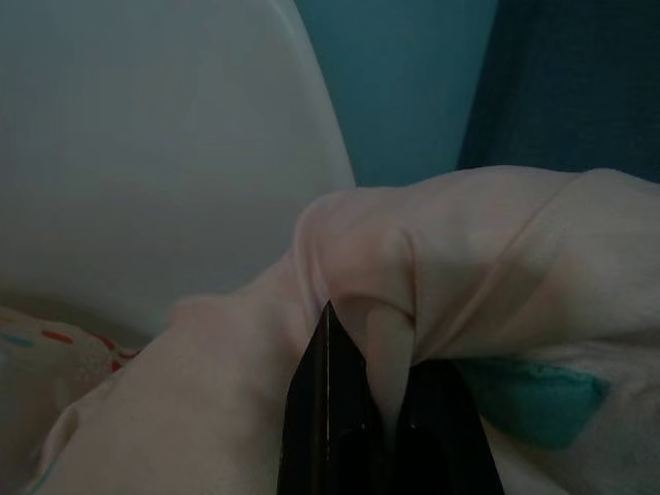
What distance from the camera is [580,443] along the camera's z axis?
78 mm

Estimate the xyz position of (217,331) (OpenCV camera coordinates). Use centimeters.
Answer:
(-3.2, 2.5, 11.6)

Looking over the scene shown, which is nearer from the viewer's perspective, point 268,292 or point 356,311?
point 356,311

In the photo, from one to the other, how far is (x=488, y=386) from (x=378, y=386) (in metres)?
0.02

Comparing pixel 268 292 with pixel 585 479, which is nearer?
pixel 585 479

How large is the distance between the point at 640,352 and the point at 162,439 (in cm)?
10.1

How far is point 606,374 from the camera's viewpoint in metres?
0.07

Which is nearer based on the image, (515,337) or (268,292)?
(515,337)

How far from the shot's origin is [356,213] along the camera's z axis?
0.11 metres

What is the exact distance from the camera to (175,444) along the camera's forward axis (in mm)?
97

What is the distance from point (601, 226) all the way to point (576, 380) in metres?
0.03

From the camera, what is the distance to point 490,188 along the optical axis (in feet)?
0.27

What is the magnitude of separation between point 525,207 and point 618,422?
0.138ft

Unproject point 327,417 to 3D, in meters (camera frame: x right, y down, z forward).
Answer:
(0.000, 0.029, 0.069)

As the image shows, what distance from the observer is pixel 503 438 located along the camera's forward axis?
0.08m

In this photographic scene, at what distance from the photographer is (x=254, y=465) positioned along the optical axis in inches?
3.45

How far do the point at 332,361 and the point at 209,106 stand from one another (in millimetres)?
252

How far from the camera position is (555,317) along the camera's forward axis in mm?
69

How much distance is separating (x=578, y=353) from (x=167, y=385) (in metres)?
0.10

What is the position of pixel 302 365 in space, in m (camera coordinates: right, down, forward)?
(-0.005, 0.024, 0.080)

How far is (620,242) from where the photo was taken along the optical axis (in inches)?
2.66
